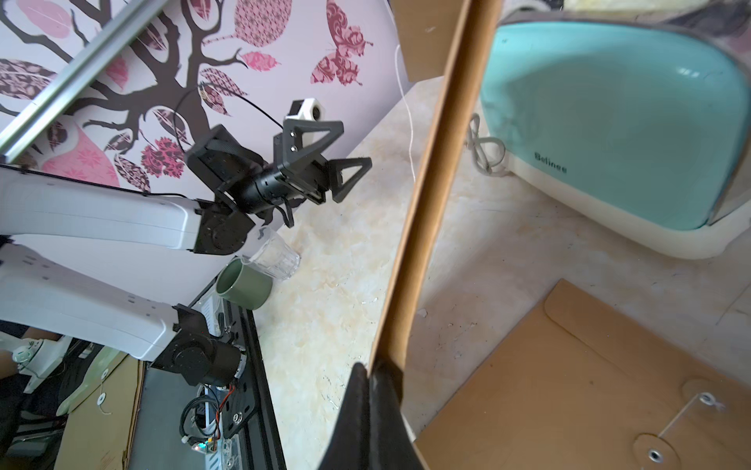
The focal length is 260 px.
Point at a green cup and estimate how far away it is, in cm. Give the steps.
Position in the image: (243, 286)
Edge pixels: (221, 271), (266, 299)
Apparent size = √((266 - 221)² + (299 - 271)²) = 53 px
True size ≈ 11.1 cm
Distance = focal length · true size / apparent size = 260 · 11.1 / 53 = 54.5 cm
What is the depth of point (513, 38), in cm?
26.7
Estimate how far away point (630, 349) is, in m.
0.233
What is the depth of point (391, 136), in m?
0.636
